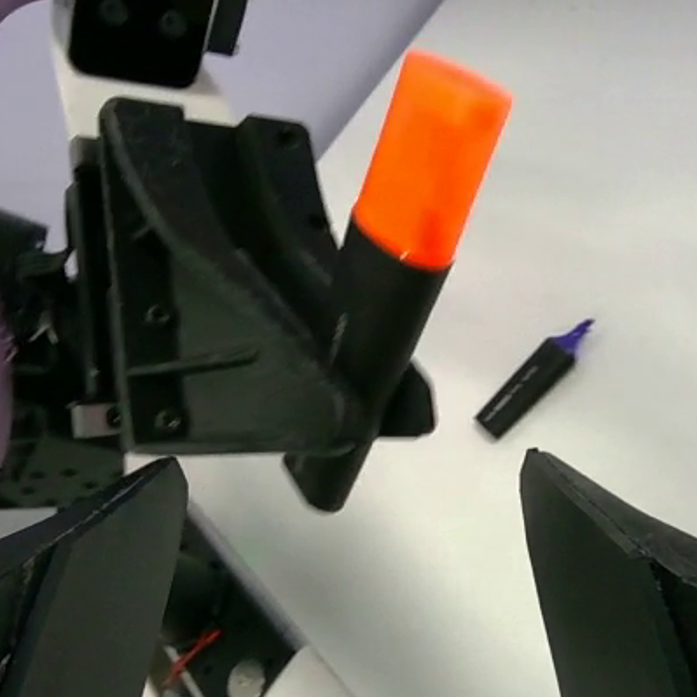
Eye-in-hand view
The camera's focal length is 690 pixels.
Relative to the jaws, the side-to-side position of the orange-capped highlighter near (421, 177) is 1.4 cm right.
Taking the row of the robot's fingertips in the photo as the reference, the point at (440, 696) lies below it.
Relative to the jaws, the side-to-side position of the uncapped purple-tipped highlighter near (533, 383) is 10.8 cm right.
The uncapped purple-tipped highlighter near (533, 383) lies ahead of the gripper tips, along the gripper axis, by 20.3 cm.
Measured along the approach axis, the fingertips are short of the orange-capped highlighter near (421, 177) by 3.0 cm.
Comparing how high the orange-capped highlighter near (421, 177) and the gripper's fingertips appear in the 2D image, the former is higher.
